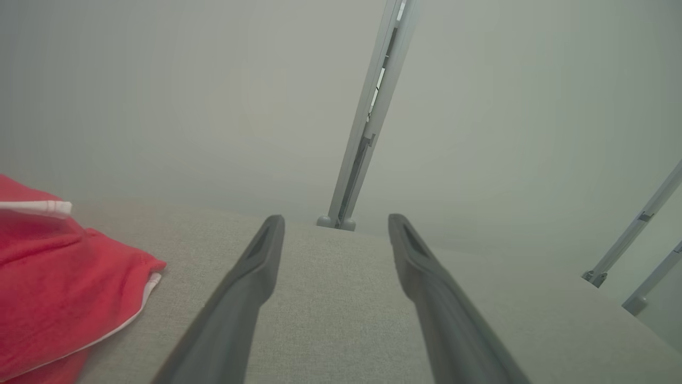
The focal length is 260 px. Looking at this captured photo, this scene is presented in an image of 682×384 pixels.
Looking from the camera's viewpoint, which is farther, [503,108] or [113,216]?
[503,108]

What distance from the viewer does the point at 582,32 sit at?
585 millimetres

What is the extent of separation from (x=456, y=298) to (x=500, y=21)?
742 mm

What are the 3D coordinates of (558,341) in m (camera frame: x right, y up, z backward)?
(0.297, -0.191, -0.346)

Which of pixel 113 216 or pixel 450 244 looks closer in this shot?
pixel 113 216

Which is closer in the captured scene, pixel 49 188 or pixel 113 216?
pixel 113 216

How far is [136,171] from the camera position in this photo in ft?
2.147

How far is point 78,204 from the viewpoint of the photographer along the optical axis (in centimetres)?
37.5

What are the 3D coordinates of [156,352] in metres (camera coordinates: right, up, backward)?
(-0.155, -0.125, -0.211)

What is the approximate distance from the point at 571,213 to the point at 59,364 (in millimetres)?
1148

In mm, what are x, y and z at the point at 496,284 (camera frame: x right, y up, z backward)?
(264, -139, -442)

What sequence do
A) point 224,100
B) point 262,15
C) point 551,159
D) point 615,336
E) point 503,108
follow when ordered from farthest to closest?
1. point 551,159
2. point 503,108
3. point 224,100
4. point 262,15
5. point 615,336

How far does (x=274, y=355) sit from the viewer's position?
23.4cm

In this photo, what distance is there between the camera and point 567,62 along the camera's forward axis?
0.616m

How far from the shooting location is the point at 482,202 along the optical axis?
0.787 metres

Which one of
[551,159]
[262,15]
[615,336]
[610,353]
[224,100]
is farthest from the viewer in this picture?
[551,159]

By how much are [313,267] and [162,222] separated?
0.753 feet

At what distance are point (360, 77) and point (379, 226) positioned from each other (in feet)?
1.393

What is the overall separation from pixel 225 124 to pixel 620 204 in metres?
1.222

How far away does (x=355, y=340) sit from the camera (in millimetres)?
269

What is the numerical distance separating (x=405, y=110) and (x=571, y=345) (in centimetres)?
55.3

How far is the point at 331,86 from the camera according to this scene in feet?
1.993

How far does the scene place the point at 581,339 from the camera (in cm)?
36.2
